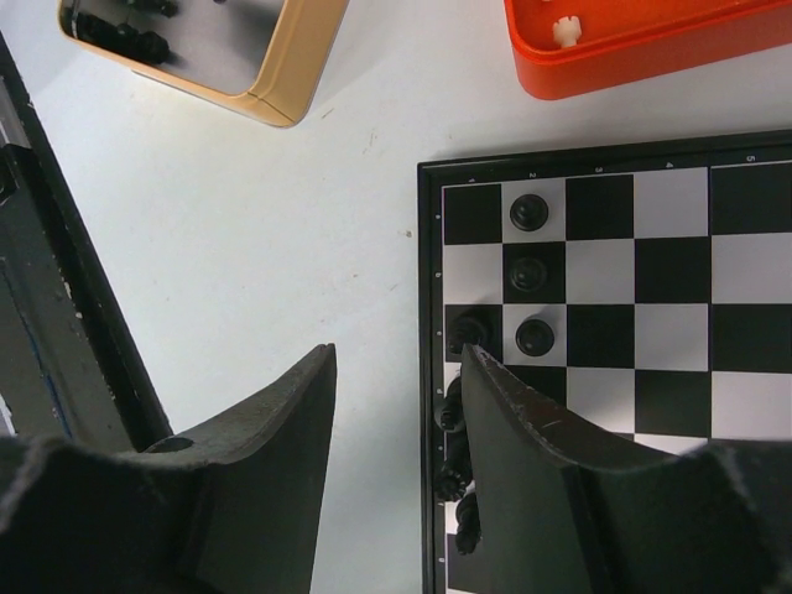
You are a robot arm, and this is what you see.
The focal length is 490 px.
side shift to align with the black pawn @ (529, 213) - right 7.2 centimeters
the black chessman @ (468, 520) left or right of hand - right
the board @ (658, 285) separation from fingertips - 17.7 centimeters
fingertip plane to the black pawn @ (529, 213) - 12.5 centimeters
